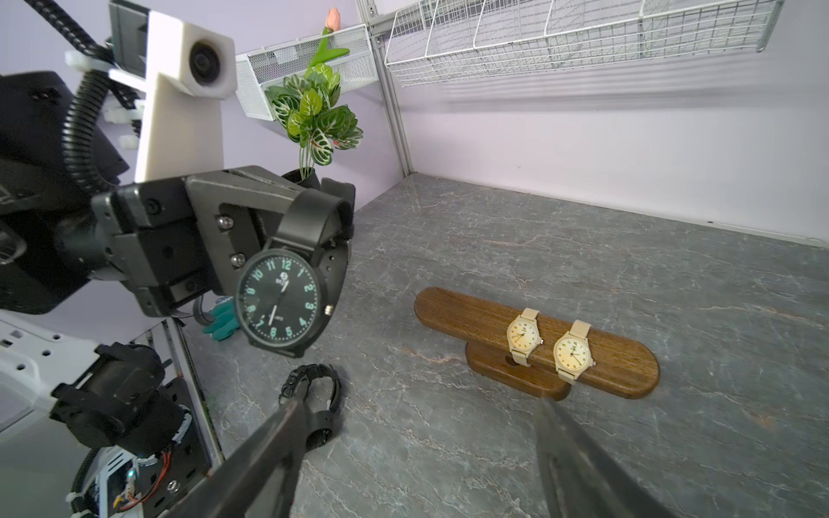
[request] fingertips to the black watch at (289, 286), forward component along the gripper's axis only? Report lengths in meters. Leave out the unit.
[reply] 0.042
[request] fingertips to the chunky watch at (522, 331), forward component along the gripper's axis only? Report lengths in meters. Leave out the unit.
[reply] 0.176
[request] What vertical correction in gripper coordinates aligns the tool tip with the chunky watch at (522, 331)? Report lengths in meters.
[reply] 0.118 down
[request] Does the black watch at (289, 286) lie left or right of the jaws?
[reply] left
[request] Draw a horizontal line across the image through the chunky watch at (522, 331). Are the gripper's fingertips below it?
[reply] yes
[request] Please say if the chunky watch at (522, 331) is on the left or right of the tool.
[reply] right
